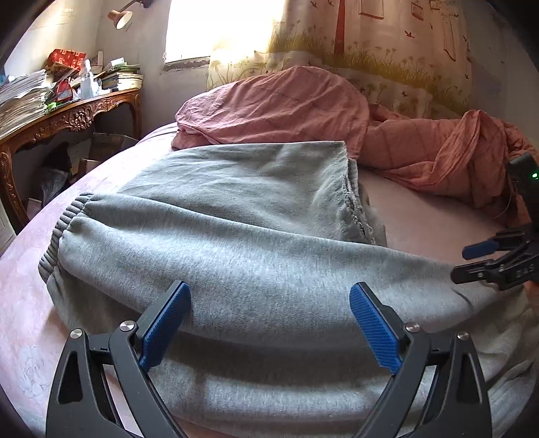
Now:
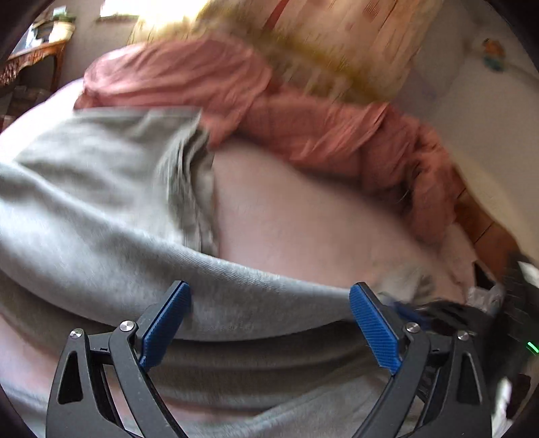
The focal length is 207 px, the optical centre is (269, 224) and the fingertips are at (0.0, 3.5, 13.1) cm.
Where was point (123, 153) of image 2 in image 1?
[269, 186]
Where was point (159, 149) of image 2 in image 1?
[310, 180]
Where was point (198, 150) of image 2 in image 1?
[356, 178]
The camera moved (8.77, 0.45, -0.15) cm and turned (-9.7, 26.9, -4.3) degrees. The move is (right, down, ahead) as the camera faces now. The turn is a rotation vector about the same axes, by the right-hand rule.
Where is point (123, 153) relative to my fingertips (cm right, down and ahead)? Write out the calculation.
Same point in image 1: (269, 186)
Lens distortion: too large to triangulate
Depth by eye ≈ 20.5 cm
Right of the camera ≈ -18.7 cm
Down from the camera ≈ -9.1 cm
Offset = (right, down, depth) - fingertips = (-18.7, -9.1, 20.5) - (0.0, 3.5, 13.1) = (-18.7, -12.6, 7.4) cm
Is that point where the fingertips would close? no
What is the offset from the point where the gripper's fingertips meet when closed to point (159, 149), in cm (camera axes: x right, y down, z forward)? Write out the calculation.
Same point in image 1: (310, 180)
Lens distortion: too large to triangulate
Depth by eye ≈ 23.5 cm
Right of the camera ≈ -14.6 cm
Down from the camera ≈ -10.0 cm
Offset = (right, down, depth) - fingertips = (-14.6, -10.0, 23.5) - (0.0, 3.5, 13.1) = (-14.6, -13.5, 10.4) cm
Is that point where the fingertips would close? no
